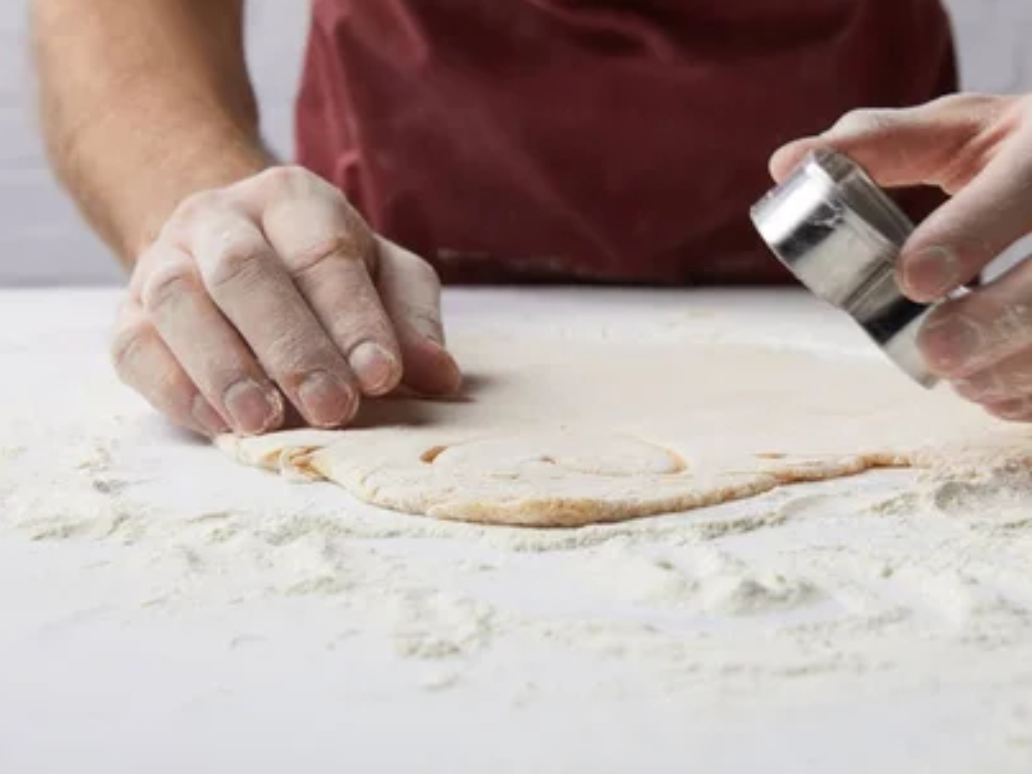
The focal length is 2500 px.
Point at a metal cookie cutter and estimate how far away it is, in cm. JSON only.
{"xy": [846, 249], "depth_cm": 69.2}
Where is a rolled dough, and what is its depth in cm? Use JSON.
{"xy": [641, 429], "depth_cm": 81.3}
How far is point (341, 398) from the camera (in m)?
0.80
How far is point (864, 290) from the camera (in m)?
0.70
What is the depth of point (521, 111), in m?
1.11
